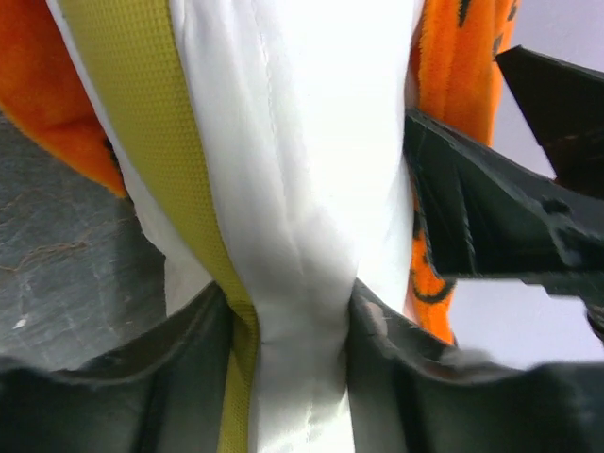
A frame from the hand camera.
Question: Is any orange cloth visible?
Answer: Yes, there is orange cloth in view.

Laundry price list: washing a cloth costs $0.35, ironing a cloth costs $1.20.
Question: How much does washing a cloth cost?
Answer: Washing a cloth costs $0.35.

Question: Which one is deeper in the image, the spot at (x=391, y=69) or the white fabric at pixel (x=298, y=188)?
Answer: The spot at (x=391, y=69)

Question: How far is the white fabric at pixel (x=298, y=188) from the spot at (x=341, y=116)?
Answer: Roughly 3.1 centimetres

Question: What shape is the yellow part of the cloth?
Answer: It is a long strip.

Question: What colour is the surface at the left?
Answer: Grey

